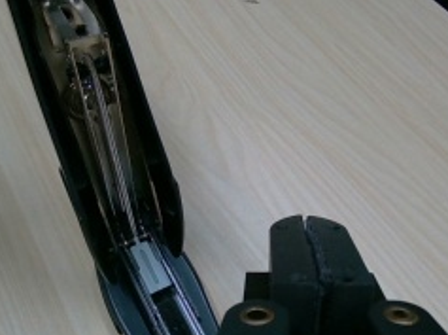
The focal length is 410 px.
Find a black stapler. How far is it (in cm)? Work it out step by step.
Pixel: (121, 188)
Edges: (70, 194), (166, 161)
Size in the image = √((166 - 70)² + (194 - 161)²) = 102 px
Actual size ≈ 4.4 cm
Depth = focal length · actual size / size in the image = 410 · 4.4 / 102 = 17.7 cm
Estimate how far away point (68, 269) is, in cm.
24.7
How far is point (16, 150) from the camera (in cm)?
28.4
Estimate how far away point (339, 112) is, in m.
0.358
